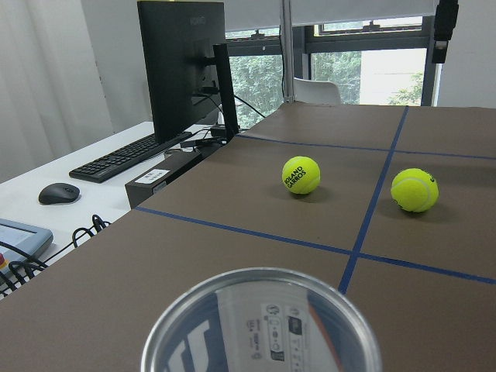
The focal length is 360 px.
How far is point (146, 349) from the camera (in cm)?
13.5
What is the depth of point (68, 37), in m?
2.03
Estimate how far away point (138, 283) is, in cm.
47.5
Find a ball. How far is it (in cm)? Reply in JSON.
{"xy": [414, 187], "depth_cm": 54.1}
